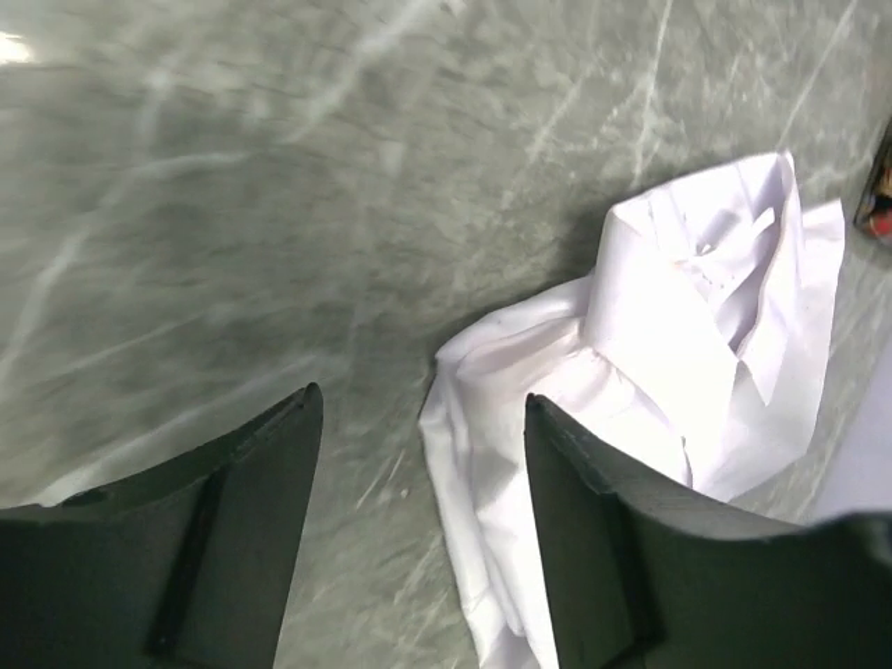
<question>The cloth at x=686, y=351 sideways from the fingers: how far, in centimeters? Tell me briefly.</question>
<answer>Measured left/right from the fingertips, the cloth at x=686, y=351 sits 10.6 cm to the right.</answer>
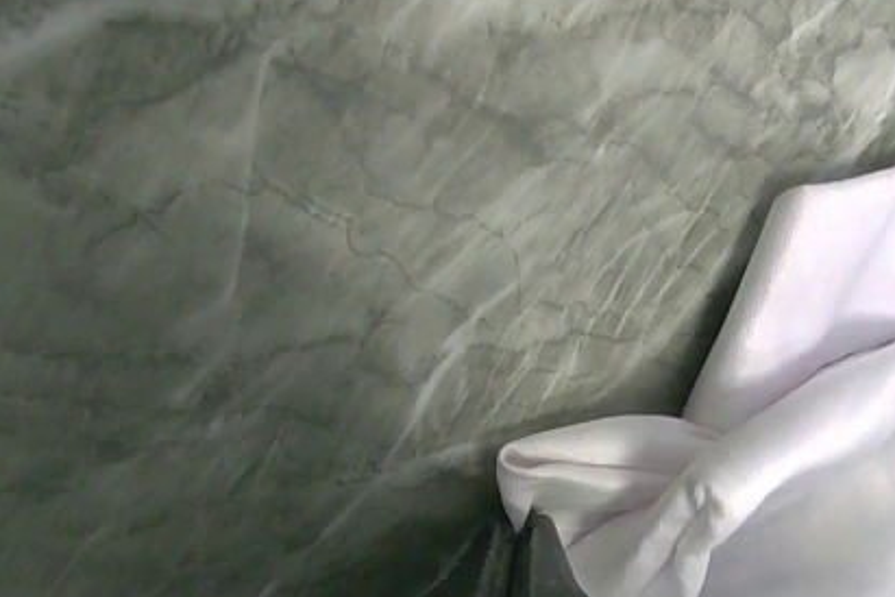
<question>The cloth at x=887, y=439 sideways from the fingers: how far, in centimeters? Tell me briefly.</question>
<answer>Measured left/right from the fingertips, the cloth at x=887, y=439 sits 7.6 cm to the right.</answer>
